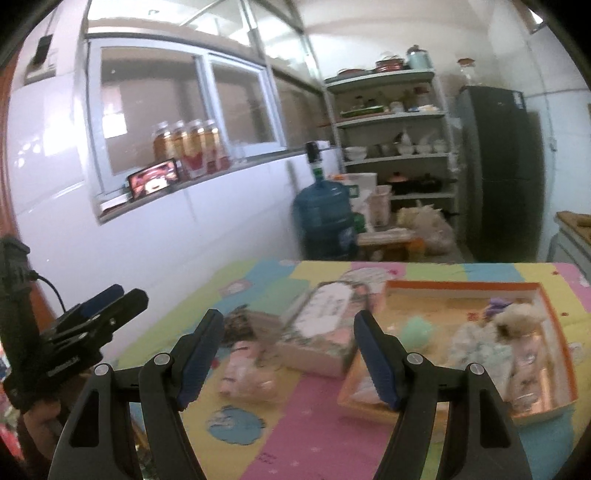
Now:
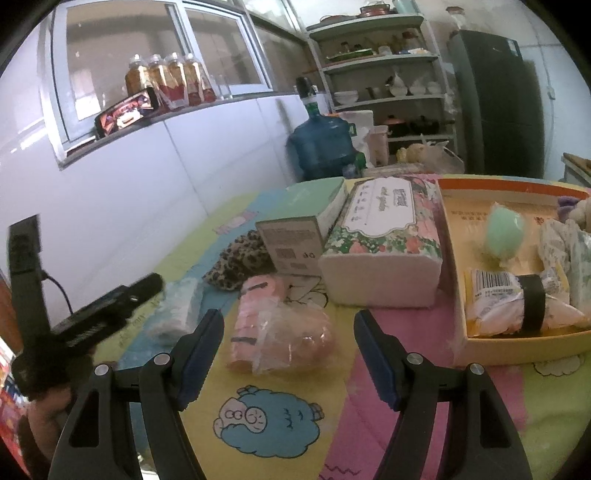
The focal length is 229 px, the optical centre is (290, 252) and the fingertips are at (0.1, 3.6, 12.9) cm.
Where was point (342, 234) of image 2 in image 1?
[290, 331]
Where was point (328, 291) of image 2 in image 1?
[282, 360]
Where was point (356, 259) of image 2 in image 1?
[294, 348]
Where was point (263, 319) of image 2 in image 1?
[241, 370]
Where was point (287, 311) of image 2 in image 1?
[254, 369]
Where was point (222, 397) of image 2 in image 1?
[213, 409]
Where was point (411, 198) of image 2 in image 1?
[344, 308]
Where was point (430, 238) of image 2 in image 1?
[338, 342]
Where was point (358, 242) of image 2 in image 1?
[296, 339]
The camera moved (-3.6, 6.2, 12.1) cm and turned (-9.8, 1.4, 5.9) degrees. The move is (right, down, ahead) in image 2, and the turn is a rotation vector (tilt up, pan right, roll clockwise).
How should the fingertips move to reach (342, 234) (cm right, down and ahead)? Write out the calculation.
Match in image 1: (290, 331)
Lens distortion: too large to triangulate
Depth: about 16.1 cm
Right of the camera = (x - centre x) * depth / focal length = (342 - 290) * 16.1 / 229 = 3.7 cm
Down from the camera = (y - centre y) * depth / focal length = (234 - 252) * 16.1 / 229 = -1.3 cm
From the fingertips = (right, down, depth) - fingertips = (3.7, -1.3, 16.1) - (0.1, 3.6, 12.9) = (3.6, -4.9, 3.2) cm
Between the fingers? no
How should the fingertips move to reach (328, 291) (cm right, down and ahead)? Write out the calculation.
Match in image 1: (282, 360)
Lens distortion: small
Corrected for the turn = (282, 360) rotated by (9.8, -1.4, -5.9) degrees = (286, 316)
Parallax in x = 286 - 328 = -42 px
Pixels from centre = 286 - 290 = -4 px
Depth = (focal length * move right - pixels from centre * move ahead) / parallax = (229 * (-3.6) - (-4) * 12.1) / (-42) = (-824.4 - (-48.4)) / (-42) = -776 / (-42) = 18.5 cm
Right of the camera = (x - centre x) * depth / focal length = (328 - 290) * 18.5 / 229 = 3.1 cm
Down from the camera = (y - centre y) * depth / focal length = (291 - 252) * 18.5 / 229 = 3.2 cm
From the fingertips = (right, down, depth) - fingertips = (3.1, 3.2, 18.5) - (0.1, 3.6, 12.9) = (3.0, -0.4, 5.6) cm
Between the fingers? no
